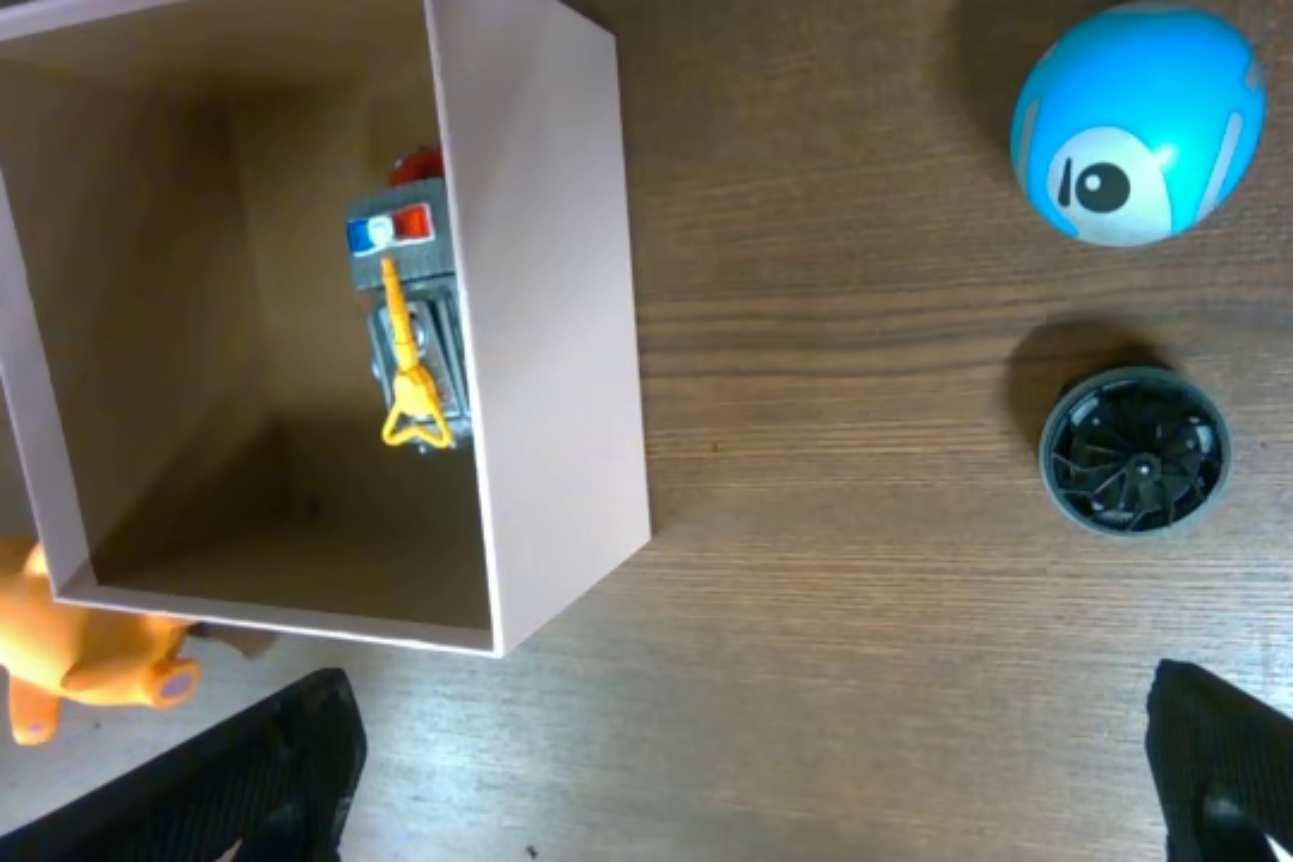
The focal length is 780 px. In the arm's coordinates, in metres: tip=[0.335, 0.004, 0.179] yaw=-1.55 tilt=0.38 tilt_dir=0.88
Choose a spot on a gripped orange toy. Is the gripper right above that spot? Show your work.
Gripped orange toy: pixel (87, 657)
Spot straight below the gripper: (892, 433)
Error right in the image ≈ -0.344 m
Error up in the image ≈ -0.113 m
Image right, in the arm's axes = (cos(yaw), sin(yaw)) = (cos(-1.55), sin(-1.55)) = (0.021, -1.000)
Image up, in the arm's axes = (-sin(yaw), cos(yaw)) = (1.000, 0.021)
Move = error right × image right + error up × image up = -0.344 × (0.021, -1.000) + (-0.113) × (1.000, 0.021) = (-0.120, 0.342) m
Target = tip + move = (0.335, 0.004) + (-0.120, 0.342) = (0.215, 0.346) m
Length of the move = √((-0.120)² + 0.342²) = 0.362 m
Lined up (within 0.02 m)? 0.362 ≥ 0.02, so no
